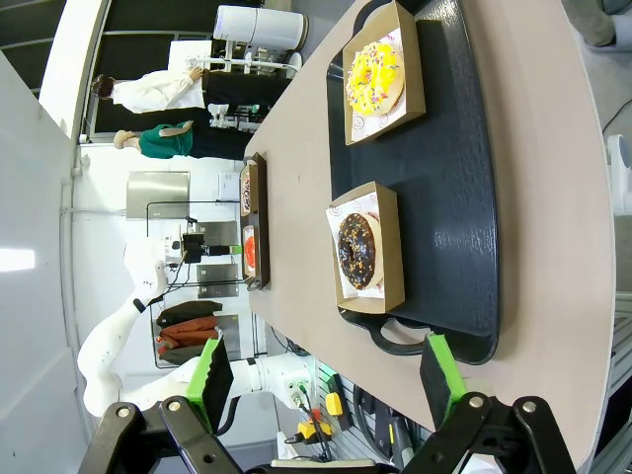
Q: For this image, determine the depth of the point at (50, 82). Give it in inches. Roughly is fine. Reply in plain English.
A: In this image, the depth of the point at (50, 82) is roughly 121 in.
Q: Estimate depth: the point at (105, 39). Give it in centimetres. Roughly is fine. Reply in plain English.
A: The distance from the camera to the point at (105, 39) is 344 cm.
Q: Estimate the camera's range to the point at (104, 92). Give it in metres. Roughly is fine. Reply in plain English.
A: From where the picture was taken, the point at (104, 92) is about 2.12 m away.
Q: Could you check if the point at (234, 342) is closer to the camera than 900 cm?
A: Yes
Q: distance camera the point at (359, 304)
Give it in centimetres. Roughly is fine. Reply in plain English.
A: The z-distance from the camera to the point at (359, 304) is 43 cm.
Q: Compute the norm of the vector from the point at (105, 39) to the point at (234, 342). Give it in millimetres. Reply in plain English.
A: A straight line from the point at (105, 39) to the point at (234, 342) would be 4317 mm long.
